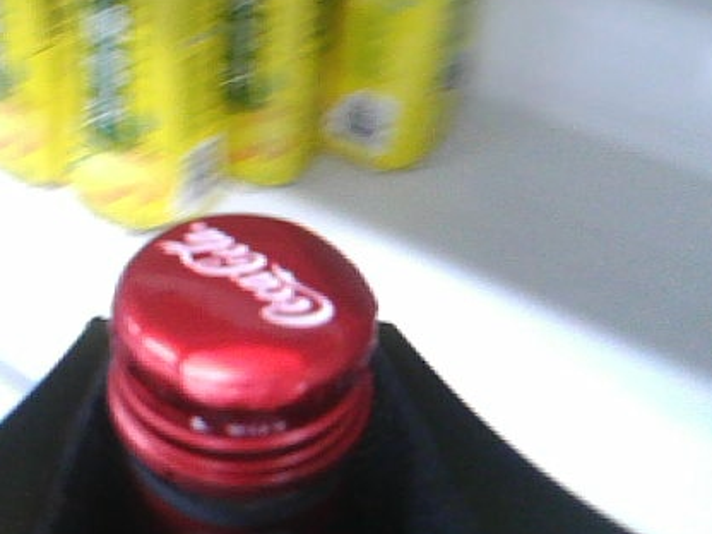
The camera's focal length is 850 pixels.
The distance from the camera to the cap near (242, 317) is 83 mm.
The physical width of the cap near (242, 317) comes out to 25 mm.
